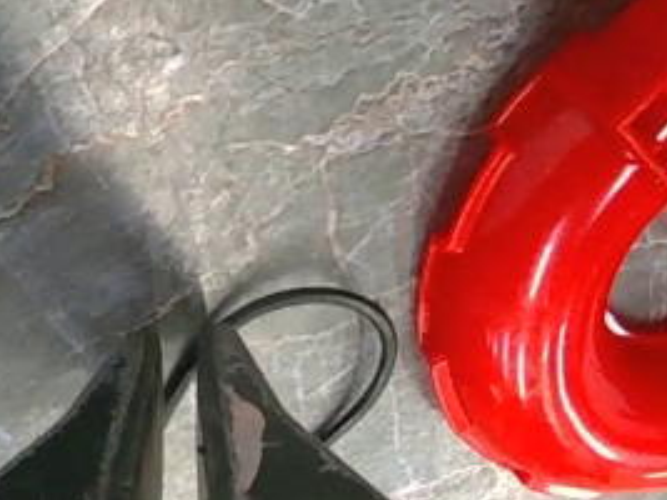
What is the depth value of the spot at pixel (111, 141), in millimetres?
134 mm

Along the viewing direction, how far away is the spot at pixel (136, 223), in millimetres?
141 mm

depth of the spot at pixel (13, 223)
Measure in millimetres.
133 mm

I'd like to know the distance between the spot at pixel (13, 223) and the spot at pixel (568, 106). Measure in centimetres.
7.4 cm

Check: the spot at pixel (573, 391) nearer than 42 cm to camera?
Yes

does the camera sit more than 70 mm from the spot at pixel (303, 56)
Yes

